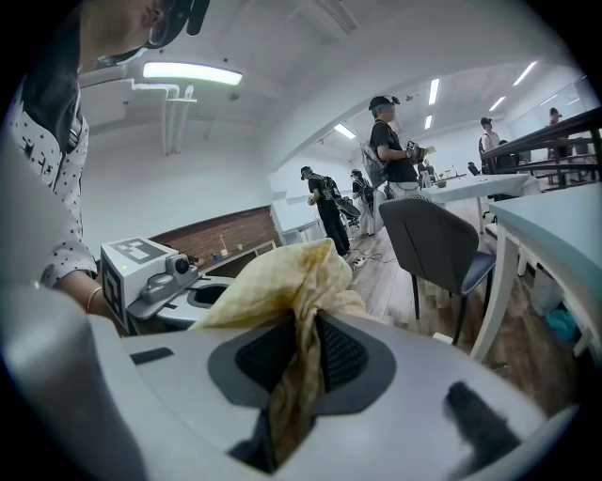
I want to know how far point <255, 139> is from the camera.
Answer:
3.10 meters
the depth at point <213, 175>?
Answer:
2.51 meters
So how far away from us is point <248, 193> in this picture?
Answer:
3.04 meters
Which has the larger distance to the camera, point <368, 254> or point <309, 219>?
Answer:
point <309, 219>
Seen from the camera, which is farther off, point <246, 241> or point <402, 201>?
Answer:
point <246, 241>
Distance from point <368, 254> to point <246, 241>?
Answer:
2.47 meters
